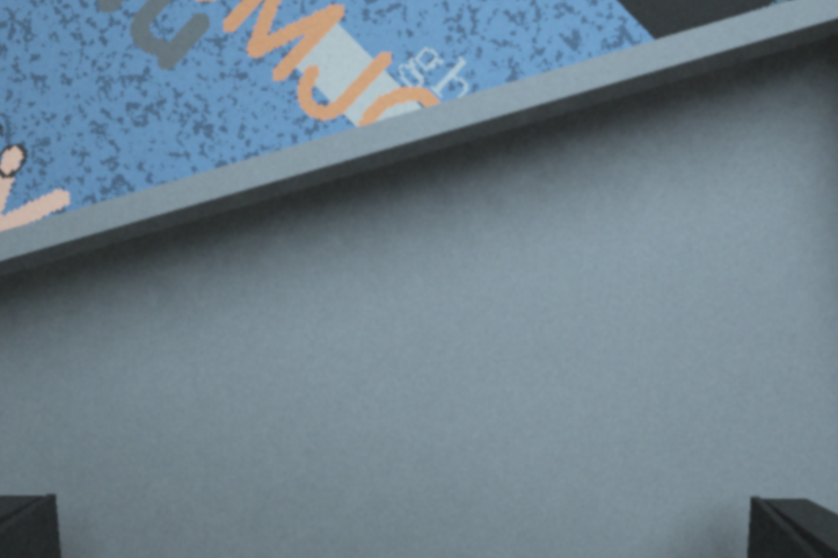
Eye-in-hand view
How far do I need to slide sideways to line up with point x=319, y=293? left 0.6 inches
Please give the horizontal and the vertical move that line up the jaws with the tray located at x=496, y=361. right 0.6 inches; up 1.0 inches
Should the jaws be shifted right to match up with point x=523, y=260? yes
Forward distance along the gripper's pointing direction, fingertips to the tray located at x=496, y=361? 0.5 inches
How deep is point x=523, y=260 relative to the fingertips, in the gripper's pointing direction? 0.5 inches
